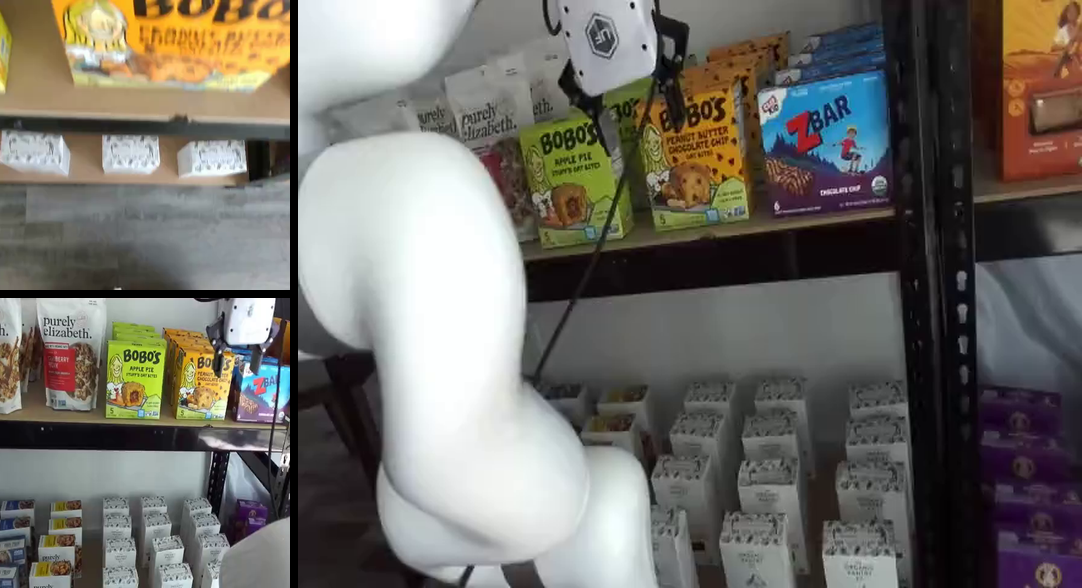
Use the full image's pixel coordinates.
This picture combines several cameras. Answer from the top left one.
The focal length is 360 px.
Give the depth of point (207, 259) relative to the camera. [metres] Point (207, 259) sits about 0.99 metres away.
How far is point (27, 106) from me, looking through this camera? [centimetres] 30 centimetres.
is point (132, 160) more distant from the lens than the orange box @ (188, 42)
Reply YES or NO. YES.
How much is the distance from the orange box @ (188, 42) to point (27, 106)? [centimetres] Close to 15 centimetres.
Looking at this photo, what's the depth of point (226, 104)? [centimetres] Approximately 31 centimetres.
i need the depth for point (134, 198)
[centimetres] Approximately 100 centimetres.
